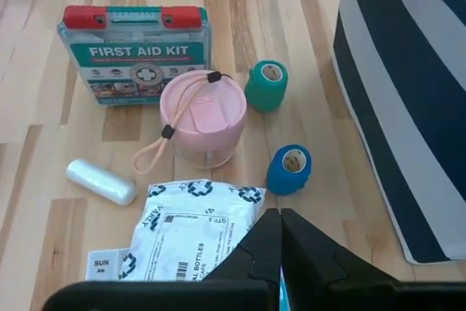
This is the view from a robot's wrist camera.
Toward which side of the frame must the pink round container at column 203, row 110 be moved to get to the blue tape roll at column 288, row 168? Select left or right.
a: right b: left
=> a
Is the teal tape roll off the gripper's direction of travel by a distance of at most 40 mm?
a: Yes b: No
=> a
Would moving the gripper ahead by 190 mm carry its fingertips past the teal tape roll at column 266, row 85?
a: No b: Yes
=> a
To be placed on the blue tape roll at column 288, row 168, does the pink round container at column 203, row 110 have to go down or up in the frame?
a: up b: down
=> b
